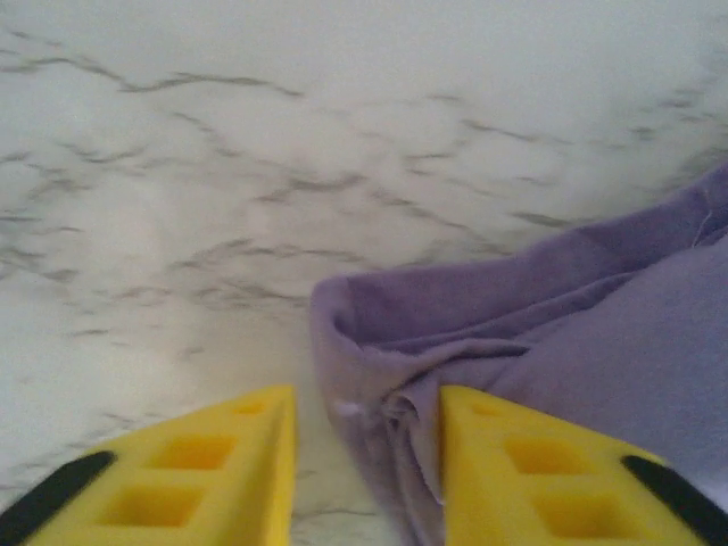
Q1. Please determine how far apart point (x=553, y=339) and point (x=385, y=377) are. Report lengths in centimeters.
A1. Around 3.7 cm.

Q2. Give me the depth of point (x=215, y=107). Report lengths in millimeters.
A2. Around 95 mm.

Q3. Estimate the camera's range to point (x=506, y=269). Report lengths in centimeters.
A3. Around 9.7 cm.

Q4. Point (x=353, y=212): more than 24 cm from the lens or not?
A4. No.

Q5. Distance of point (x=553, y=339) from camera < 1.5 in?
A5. No.

